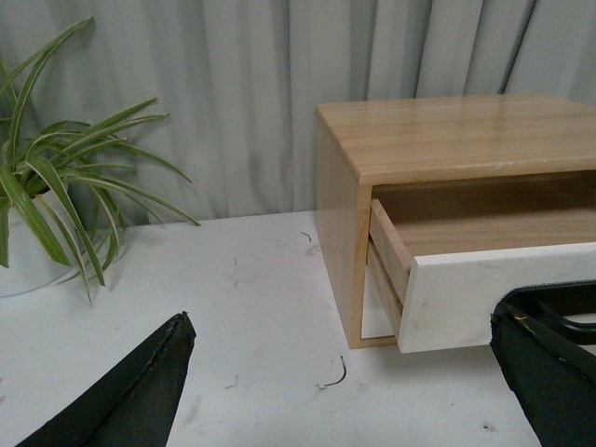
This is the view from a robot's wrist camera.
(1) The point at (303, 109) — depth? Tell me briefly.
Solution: The point at (303, 109) sits about 55.3 centimetres away.
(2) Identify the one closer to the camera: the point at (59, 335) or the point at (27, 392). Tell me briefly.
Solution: the point at (27, 392)
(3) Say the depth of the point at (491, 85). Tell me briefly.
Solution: The depth is 56.7 centimetres.
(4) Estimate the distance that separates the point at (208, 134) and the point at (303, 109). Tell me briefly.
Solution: roughly 14.9 centimetres
